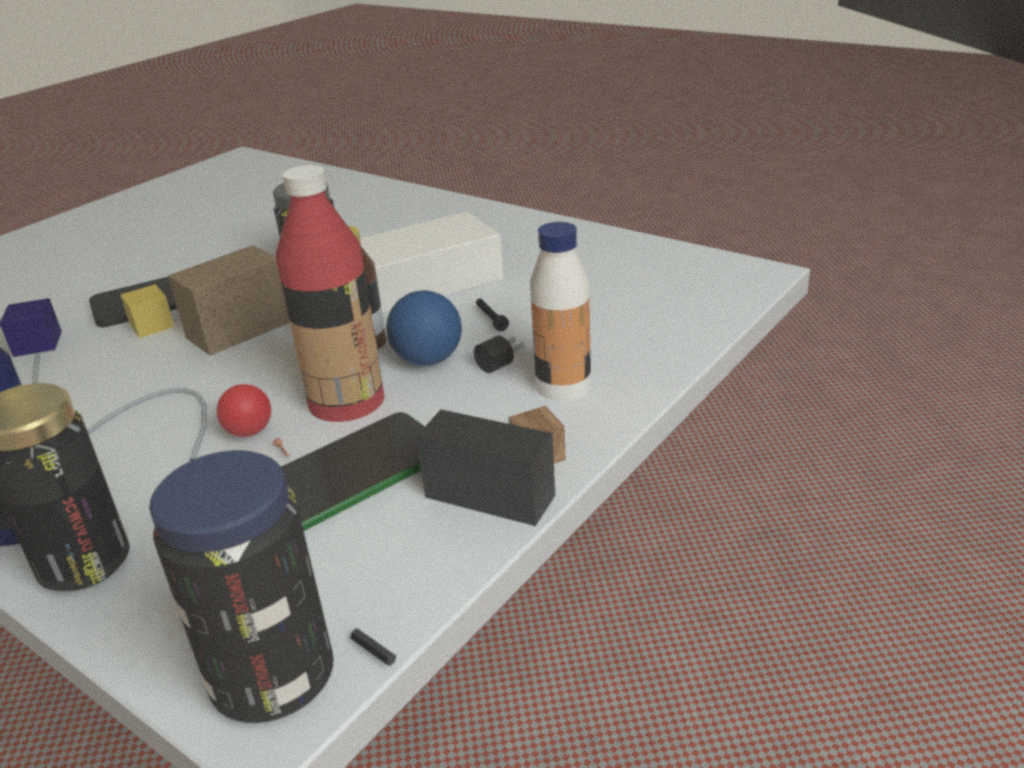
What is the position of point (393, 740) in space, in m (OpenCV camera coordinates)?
(-0.170, 0.511, 1.327)

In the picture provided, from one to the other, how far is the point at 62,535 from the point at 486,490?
0.889ft

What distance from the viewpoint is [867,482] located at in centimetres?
174.3

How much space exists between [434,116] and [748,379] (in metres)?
2.380

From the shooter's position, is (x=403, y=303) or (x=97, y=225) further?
(x=97, y=225)

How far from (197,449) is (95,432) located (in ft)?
0.342

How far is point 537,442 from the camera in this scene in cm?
62.4

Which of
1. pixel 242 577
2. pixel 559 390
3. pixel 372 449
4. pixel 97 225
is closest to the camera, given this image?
pixel 242 577

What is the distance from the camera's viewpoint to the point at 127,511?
2.223ft

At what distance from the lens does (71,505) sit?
0.575m

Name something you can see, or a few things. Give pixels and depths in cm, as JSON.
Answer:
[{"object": "cube", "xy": [147, 311], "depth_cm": 89.9}, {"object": "phone", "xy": [354, 467], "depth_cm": 69.2}]

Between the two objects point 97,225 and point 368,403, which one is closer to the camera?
point 368,403

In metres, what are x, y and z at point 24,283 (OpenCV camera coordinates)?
(-0.544, -0.112, 1.034)

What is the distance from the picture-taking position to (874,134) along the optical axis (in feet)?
11.205

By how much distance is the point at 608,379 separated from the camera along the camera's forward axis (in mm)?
788

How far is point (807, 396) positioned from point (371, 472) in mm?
1508

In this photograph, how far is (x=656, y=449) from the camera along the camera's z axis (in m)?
1.871

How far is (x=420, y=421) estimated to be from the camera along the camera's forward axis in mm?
753
